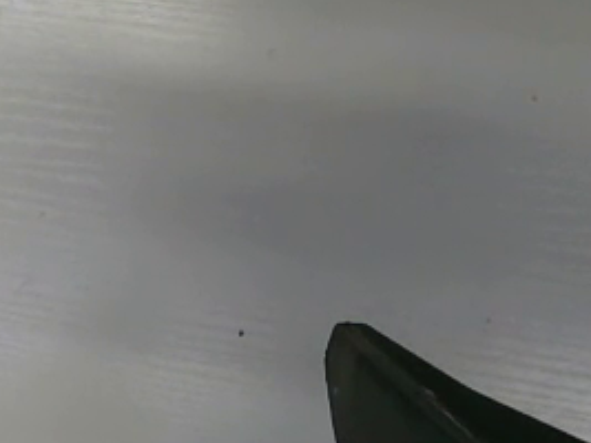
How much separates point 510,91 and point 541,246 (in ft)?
0.163

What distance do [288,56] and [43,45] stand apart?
0.249 feet

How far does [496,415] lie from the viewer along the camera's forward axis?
0.341 feet

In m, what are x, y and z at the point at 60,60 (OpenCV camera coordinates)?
(-0.073, -0.050, 0.264)

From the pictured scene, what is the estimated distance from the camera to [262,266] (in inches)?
11.18

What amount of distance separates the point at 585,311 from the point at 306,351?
0.087m

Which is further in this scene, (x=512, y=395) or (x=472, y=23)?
(x=512, y=395)

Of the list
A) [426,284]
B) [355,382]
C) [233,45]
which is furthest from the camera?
[426,284]

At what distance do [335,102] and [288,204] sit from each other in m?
0.035

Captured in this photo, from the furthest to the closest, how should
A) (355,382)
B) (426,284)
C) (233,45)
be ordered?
(426,284)
(233,45)
(355,382)

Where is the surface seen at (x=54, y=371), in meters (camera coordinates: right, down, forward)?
(-0.083, 0.052, 0.290)

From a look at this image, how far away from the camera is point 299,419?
0.979 feet

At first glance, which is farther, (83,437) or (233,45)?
(83,437)

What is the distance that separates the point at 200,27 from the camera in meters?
0.264

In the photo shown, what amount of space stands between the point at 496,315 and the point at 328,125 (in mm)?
82

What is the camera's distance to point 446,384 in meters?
0.115

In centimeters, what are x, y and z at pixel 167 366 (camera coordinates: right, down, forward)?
(-4.3, 4.9, 29.1)

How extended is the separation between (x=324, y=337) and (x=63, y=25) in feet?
0.428

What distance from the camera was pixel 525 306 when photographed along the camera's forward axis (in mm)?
291

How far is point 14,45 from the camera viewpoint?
0.262 m

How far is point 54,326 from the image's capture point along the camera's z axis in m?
0.286

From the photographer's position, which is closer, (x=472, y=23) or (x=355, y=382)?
(x=355, y=382)

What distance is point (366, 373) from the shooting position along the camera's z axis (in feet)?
0.416
